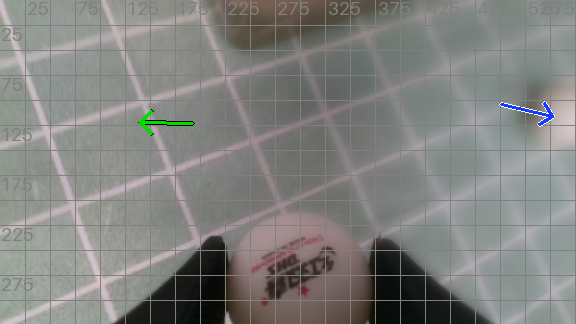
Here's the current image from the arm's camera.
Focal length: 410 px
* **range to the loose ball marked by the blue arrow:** 25.8 centimetres
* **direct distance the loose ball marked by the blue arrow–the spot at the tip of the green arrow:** 24.6 centimetres
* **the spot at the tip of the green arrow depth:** 20.5 centimetres
